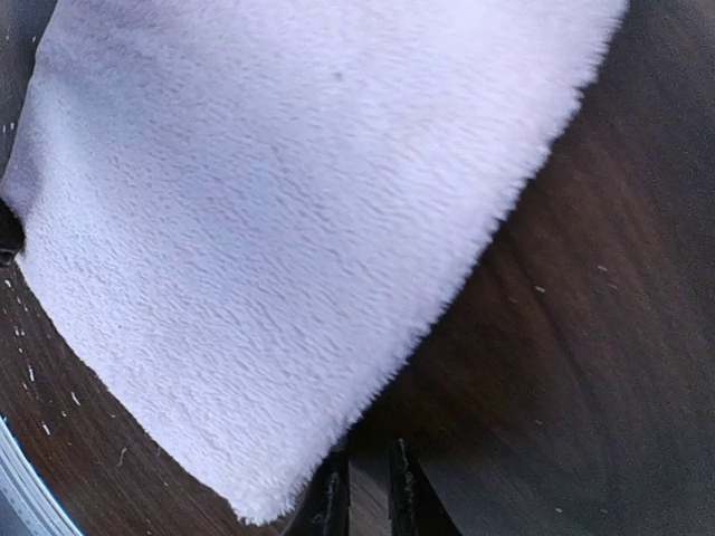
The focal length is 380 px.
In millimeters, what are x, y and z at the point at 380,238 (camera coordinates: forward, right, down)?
(86, 4, -6)

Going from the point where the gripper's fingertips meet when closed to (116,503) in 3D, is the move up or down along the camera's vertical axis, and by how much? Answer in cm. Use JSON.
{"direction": "down", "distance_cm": 6.3}

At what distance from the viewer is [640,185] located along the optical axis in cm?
7.3

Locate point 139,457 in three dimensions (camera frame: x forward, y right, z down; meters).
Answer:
(0.121, -0.091, 0.078)

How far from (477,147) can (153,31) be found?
10.3 centimetres

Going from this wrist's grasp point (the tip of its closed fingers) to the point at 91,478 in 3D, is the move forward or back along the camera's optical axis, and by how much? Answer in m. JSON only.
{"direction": "forward", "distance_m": 0.044}

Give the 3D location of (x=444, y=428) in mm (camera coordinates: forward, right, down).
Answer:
(92, 21, 43)

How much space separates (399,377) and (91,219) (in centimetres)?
10.7

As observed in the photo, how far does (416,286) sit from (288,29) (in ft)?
0.238

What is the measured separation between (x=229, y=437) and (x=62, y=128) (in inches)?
4.75

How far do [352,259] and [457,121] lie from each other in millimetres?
40

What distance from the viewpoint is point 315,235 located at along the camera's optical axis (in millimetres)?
89

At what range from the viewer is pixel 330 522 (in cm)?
6.5

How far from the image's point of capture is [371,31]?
0.080m

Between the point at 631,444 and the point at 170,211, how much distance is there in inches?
5.82

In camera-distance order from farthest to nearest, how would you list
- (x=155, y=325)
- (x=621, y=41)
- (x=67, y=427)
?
(x=67, y=427) → (x=155, y=325) → (x=621, y=41)

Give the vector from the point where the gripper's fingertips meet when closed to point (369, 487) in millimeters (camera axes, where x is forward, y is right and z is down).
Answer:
(8, 0, 12)

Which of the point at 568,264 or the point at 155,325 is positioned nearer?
the point at 568,264

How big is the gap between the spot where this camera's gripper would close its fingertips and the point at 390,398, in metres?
0.021

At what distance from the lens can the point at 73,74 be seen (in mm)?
96

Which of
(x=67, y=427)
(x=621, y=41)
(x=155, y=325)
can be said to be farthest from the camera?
(x=67, y=427)

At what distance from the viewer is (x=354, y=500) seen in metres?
0.102

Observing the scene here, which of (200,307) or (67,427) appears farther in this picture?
(67,427)

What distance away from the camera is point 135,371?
0.343ft

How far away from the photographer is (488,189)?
8.0 cm

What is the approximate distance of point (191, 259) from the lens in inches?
3.78

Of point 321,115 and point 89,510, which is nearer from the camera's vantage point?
point 321,115
